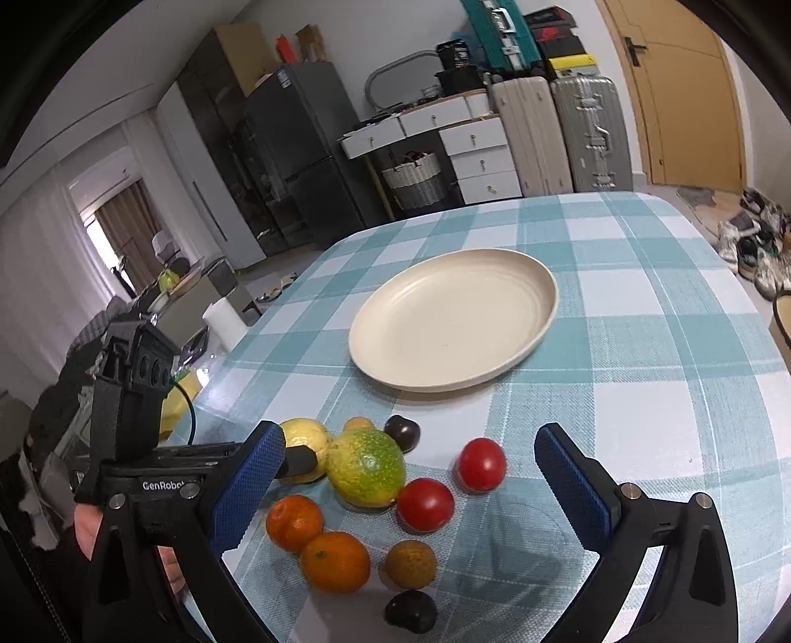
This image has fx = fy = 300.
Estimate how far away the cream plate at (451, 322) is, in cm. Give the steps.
Actual size ≈ 20.3 cm
Edges: (349, 351), (557, 291)
Size in pixels = √((557 - 349)² + (351 - 291)²) = 216 px
Distance from the camera = focal length · actual size / size in pixels = 300 · 20.3 / 216 = 28.2 cm
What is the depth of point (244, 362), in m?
0.412
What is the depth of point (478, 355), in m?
0.255
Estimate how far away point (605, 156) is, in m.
1.168
